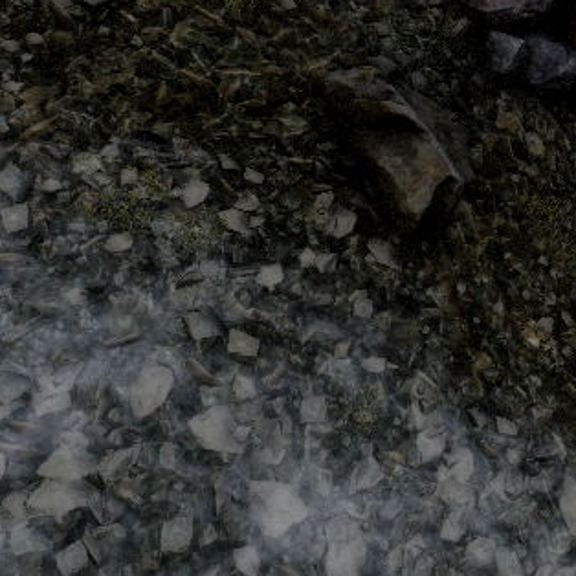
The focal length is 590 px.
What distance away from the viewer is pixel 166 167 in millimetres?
3720

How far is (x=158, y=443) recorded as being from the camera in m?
3.15

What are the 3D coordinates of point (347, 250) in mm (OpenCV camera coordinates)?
(394, -249, 3676)

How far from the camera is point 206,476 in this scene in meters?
3.11

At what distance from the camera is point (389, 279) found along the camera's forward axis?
12.0 ft

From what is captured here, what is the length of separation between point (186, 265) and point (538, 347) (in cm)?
224

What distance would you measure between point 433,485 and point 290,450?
31.3 inches

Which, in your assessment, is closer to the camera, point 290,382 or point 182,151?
point 290,382

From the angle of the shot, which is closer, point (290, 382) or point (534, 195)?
point (290, 382)

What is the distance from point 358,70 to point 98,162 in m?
1.80

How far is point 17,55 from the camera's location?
3.88m

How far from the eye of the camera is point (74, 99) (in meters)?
3.82

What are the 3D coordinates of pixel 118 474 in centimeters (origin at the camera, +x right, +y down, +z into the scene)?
(-73, 83, 305)

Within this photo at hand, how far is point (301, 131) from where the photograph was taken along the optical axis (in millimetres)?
3996

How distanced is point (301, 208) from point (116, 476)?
1755 millimetres

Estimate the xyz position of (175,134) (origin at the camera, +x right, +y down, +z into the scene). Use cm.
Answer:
(-68, -99, 382)

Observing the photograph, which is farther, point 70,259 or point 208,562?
point 70,259

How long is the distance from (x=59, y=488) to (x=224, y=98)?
2.44 meters

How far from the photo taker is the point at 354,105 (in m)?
3.75

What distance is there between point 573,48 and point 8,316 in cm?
448

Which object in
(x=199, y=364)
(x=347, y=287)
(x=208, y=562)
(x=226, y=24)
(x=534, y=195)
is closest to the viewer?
(x=208, y=562)

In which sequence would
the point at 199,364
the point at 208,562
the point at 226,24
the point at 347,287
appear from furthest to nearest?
the point at 226,24 → the point at 347,287 → the point at 199,364 → the point at 208,562

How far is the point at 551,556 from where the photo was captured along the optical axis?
10.4 ft
